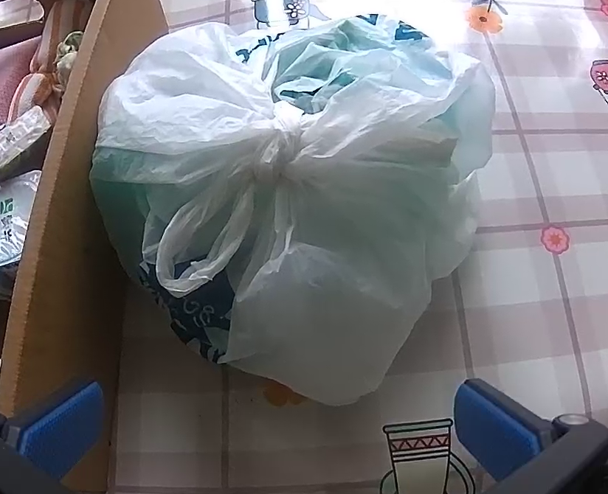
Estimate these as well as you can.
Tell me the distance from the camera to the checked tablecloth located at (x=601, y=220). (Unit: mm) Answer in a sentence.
The checked tablecloth located at (x=601, y=220) appears at a camera distance of 344 millimetres.
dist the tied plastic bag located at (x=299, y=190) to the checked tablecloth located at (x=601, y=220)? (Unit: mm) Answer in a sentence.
As the crow flies, the tied plastic bag located at (x=299, y=190) to the checked tablecloth located at (x=601, y=220) is 230 millimetres.
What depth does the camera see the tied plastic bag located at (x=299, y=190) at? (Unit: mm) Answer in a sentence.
From the viewpoint of this photo, the tied plastic bag located at (x=299, y=190) is 249 millimetres away.
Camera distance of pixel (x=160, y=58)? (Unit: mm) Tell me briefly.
The camera's distance to pixel (x=160, y=58) comes out to 279 millimetres.
